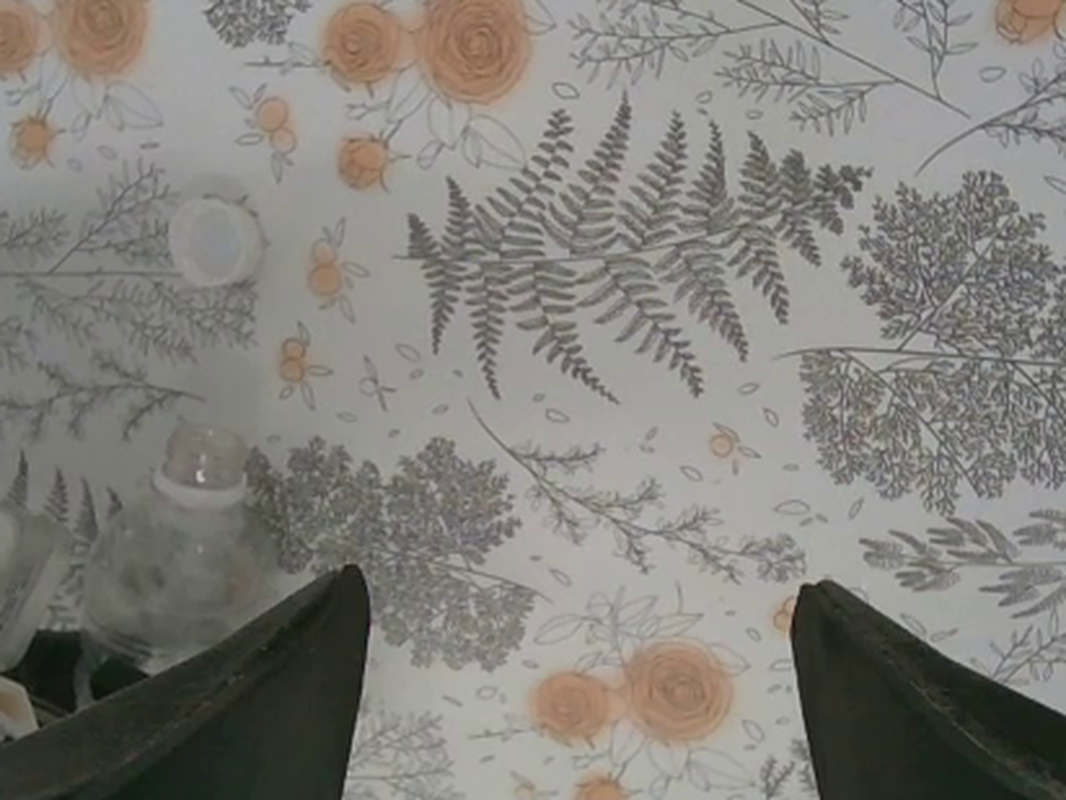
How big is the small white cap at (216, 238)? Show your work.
Real size ≈ 3.2 cm
Opposite edges: (216, 198), (216, 286)
Size in the image = 286 - 198 = 88 px
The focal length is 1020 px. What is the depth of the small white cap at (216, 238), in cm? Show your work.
Depth = focal length * real size / size in the image = 1020 * 3.2 / 88 = 37.1 cm
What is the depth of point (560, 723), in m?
0.386
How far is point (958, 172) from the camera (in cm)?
31.2
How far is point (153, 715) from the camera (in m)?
0.090
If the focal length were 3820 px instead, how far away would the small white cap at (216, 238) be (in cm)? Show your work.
Depth = focal length * real size / size in the image = 3820 * 3.2 / 88 = 138.9 cm
